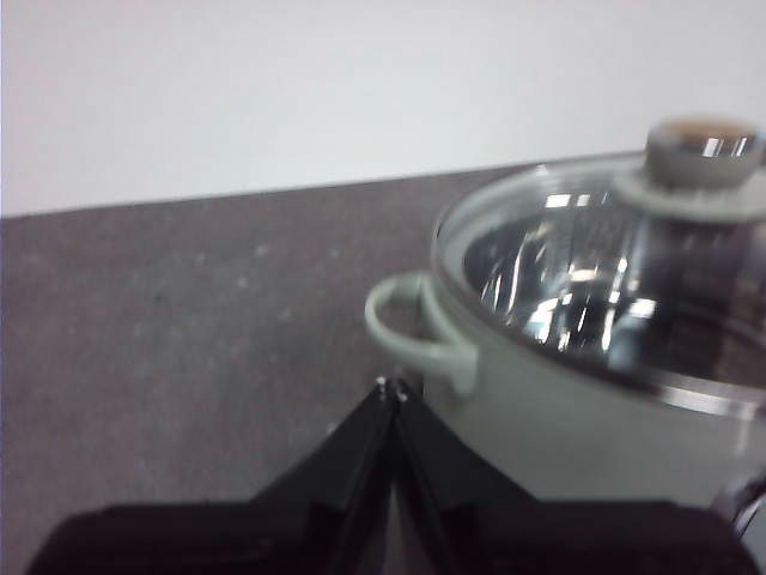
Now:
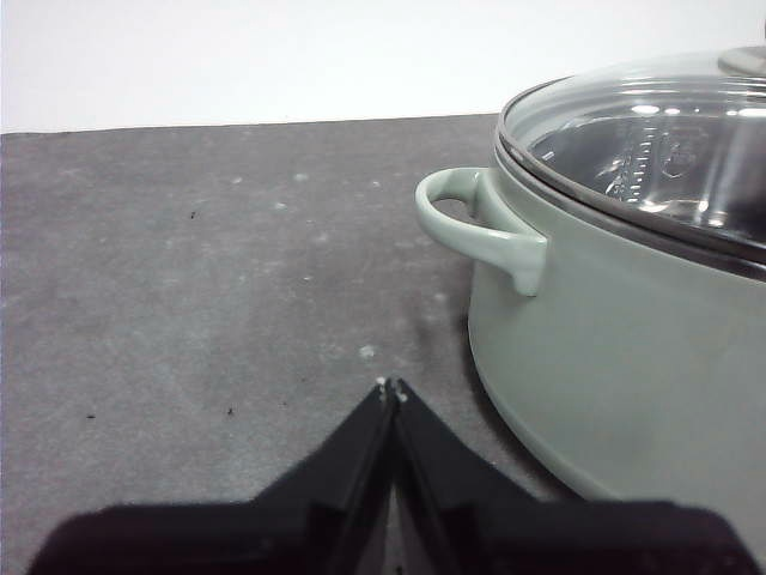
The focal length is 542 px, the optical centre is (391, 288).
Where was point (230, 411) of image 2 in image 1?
hidden
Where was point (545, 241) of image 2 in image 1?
[475, 352]
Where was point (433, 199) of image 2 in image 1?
[381, 308]
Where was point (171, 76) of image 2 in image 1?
[130, 154]
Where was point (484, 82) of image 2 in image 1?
[430, 145]
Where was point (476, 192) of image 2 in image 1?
[419, 299]
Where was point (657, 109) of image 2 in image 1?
[573, 203]
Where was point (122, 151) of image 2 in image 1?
[85, 231]
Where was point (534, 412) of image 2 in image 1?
hidden
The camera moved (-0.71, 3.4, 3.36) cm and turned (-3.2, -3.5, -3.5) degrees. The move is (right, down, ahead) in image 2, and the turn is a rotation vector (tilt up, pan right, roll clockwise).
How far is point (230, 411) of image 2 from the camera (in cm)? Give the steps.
Same point in image 1: hidden, so can't triangulate
Estimated depth ≈ 28.8 cm
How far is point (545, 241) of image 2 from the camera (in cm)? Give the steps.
Same point in image 1: (475, 352)
Lens distortion: small
Without the rotation = (475, 352) rotated by (3.2, 3.5, 3.5) degrees = (506, 328)
Shift in y = 328 − 241 = 87 px
Pixels from centre = 328 − 288 = 40 px
Depth = (focal length × move down − pixels from centre × move ahead) / shift = (542 × 3.4 − 40 × 3.36) / 87 = (1842.8 − 134.4) / 87 = 1708.4 / 87 = 19.6 cm
